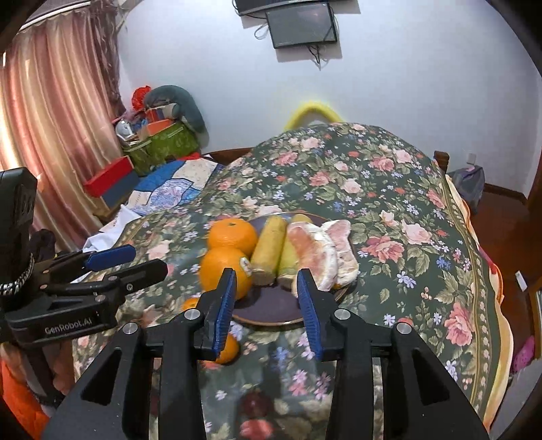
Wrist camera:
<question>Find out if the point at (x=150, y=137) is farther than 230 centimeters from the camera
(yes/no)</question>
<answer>no</answer>
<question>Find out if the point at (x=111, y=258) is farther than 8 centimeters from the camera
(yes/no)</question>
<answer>yes</answer>
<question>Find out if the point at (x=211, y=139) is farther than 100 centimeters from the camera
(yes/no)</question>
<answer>yes</answer>
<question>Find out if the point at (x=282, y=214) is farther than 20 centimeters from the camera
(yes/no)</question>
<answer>yes</answer>
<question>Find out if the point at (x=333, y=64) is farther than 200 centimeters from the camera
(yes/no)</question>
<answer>no</answer>
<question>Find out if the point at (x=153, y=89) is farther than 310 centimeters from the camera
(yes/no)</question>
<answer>no</answer>
